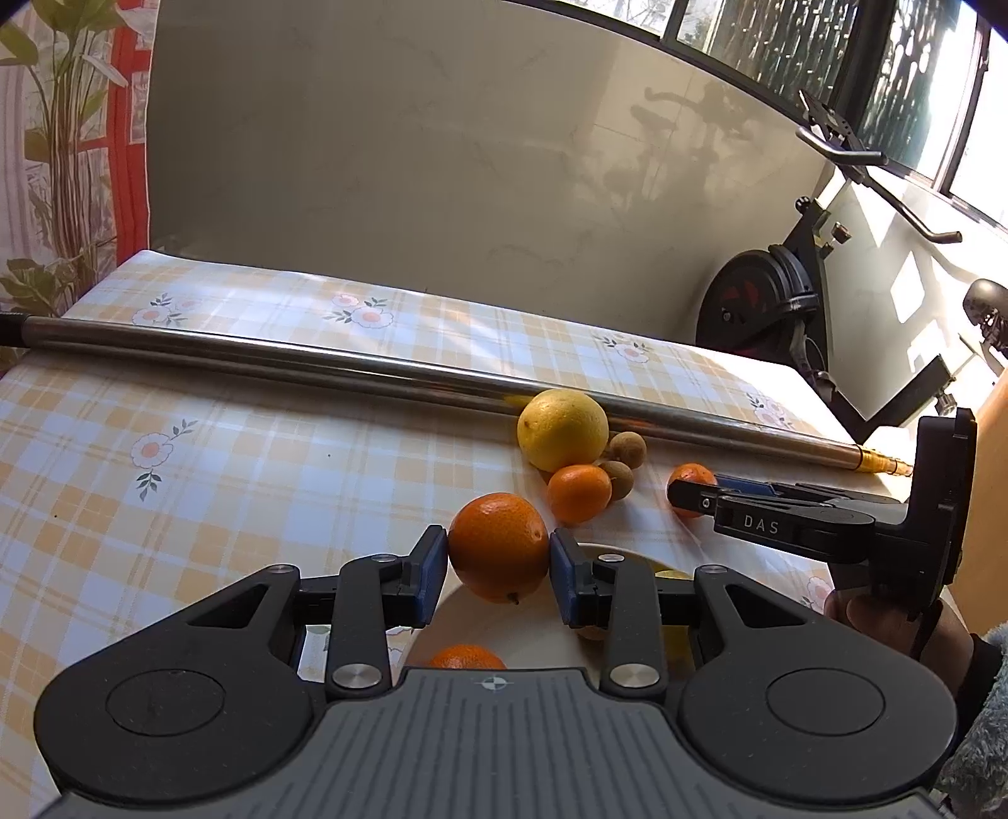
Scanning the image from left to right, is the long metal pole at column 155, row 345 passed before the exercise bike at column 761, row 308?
yes
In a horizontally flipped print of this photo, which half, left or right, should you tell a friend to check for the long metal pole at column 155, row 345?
right
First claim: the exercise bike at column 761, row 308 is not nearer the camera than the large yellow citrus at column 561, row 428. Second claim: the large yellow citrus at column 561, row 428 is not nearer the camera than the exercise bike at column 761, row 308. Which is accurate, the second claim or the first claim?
the first claim
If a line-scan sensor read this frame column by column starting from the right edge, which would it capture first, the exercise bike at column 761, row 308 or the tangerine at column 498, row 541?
the exercise bike
